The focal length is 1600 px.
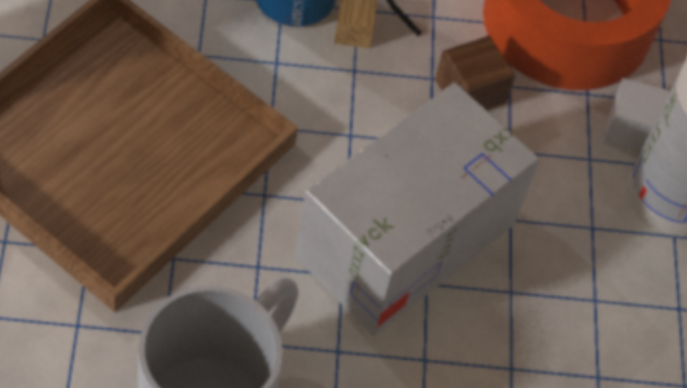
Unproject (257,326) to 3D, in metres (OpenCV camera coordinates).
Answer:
(-0.045, 0.070, 0.834)

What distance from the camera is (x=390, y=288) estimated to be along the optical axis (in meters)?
0.868

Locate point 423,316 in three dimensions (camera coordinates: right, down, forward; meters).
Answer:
(0.046, 0.070, 0.924)

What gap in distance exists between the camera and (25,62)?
3.176 ft

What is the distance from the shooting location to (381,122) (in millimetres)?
992

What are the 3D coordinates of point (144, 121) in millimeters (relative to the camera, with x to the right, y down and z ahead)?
(-121, -44, 970)

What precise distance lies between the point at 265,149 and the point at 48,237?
0.459 ft

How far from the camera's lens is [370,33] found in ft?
3.305

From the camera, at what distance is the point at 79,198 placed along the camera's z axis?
0.937 m

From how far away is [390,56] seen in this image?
3.346 ft

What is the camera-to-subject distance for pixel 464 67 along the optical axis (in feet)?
3.213

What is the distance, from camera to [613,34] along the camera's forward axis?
0.986m

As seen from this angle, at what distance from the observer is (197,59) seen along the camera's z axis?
38.61 inches
